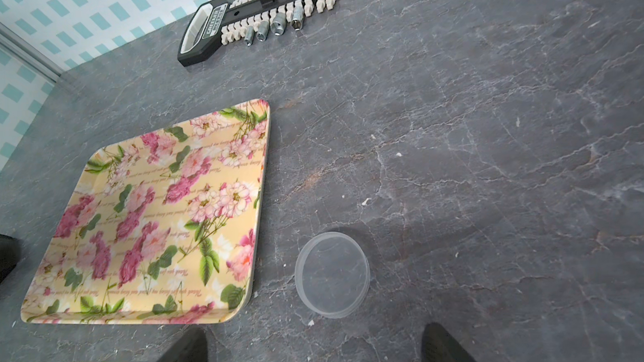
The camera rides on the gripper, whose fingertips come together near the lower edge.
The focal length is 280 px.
Compared with the fingertips, the lid seen at x=332, y=266 sits off to the side by 14 mm to the right.
The along-axis distance from the fingertips to the lid seen at x=332, y=266 works out to 99 mm.
The flowered tray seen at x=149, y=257 sits 248 mm from the gripper's fingertips.
